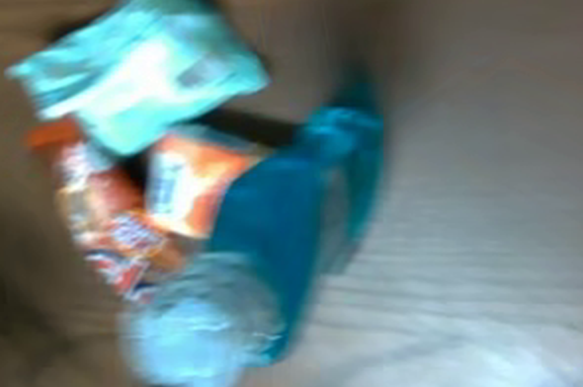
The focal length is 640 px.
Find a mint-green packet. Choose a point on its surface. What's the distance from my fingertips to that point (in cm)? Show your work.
Where the fingertips would meet: at (249, 386), depth ≈ 9.5 cm
Mint-green packet: at (141, 72), depth ≈ 31.0 cm
Ahead = object depth − fingertip depth = 31.0 − 9.5 = 21.5 cm
Right of the fingertips ≈ -5.3 cm
Down from the fingertips ≈ -7.3 cm
Straight-line distance = √(ahead² + right² + down²) = √(21.5² + (-5.3)² + (-7.3)²) = 23.3 cm
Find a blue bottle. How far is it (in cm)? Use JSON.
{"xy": [214, 328], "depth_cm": 16.4}
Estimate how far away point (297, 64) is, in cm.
31.8
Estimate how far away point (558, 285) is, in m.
0.29
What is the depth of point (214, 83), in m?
0.31
